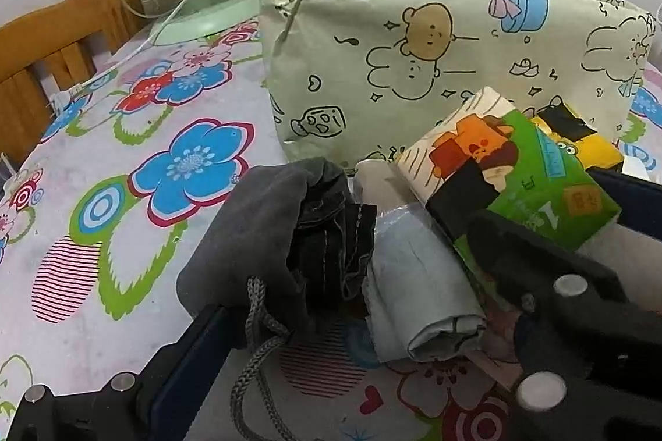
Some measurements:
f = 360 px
Would the pale rolled cloth go between two walls 8cm apart? Answer yes or no.
yes
Camera distance of the pale rolled cloth? Measure in centimeters. No need to be exact.
11cm
In this picture, how far from the camera is the grey drawstring pouch? Measure in centimeters. No need to be exact.
11cm
